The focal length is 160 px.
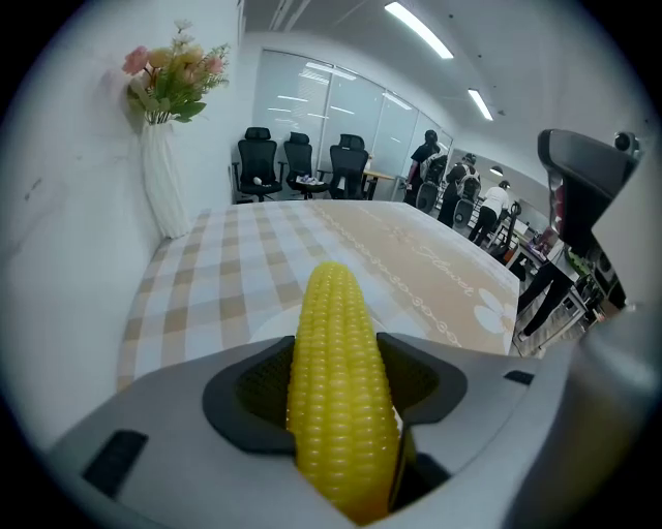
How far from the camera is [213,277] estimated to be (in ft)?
0.615

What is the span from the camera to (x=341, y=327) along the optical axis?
0.326 ft

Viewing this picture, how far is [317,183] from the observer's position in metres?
2.065

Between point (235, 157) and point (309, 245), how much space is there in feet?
7.607

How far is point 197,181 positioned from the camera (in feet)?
1.498

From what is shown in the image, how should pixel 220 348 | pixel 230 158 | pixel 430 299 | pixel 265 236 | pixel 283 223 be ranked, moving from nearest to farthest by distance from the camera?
pixel 220 348 < pixel 430 299 < pixel 265 236 < pixel 283 223 < pixel 230 158

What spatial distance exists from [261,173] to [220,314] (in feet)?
7.450

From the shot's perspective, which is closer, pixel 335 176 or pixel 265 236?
pixel 265 236

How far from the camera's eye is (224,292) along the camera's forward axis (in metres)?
0.173

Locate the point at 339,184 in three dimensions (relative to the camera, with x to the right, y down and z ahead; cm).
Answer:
(9.1, -100.1, 187.4)

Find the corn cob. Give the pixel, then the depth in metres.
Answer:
(338,382), 0.072 metres

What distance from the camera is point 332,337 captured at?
9.5cm

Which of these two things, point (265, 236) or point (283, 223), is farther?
point (283, 223)

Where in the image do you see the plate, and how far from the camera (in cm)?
(272, 329), 14.3 cm

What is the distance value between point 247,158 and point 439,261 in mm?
2345

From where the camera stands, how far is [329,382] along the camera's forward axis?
73mm

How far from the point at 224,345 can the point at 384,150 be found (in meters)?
3.721

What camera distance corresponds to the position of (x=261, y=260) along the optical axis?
0.232 meters

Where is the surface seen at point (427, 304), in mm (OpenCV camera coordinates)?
(146, 65, 213)
